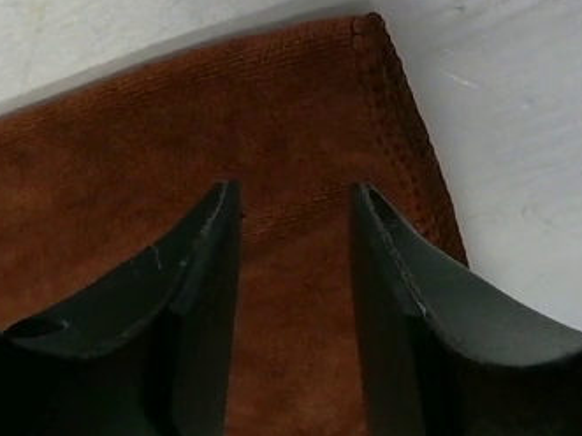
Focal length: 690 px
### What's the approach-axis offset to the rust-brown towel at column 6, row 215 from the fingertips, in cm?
approx. 2.7 cm

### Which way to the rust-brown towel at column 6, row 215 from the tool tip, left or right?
left

